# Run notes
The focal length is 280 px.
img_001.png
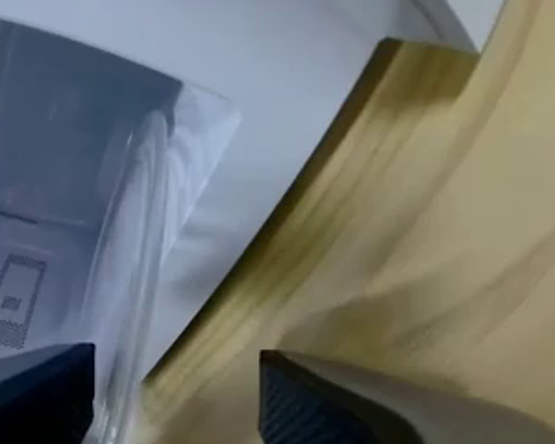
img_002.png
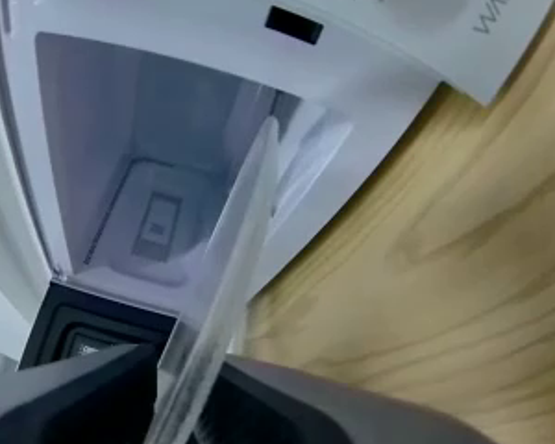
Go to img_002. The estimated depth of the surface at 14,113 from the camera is 11.6 centimetres.
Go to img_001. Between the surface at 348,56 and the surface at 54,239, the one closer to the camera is the surface at 348,56.
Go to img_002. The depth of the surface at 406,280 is 16.6 centimetres.
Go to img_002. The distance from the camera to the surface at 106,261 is 31.2 centimetres.
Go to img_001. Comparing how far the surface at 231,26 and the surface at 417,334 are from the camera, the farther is the surface at 417,334.
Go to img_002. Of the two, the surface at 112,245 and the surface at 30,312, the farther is the surface at 30,312.
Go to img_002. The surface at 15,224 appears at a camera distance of 67.7 centimetres.
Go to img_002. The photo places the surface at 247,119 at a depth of 41.7 centimetres.
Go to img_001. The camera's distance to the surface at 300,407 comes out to 7.1 centimetres.
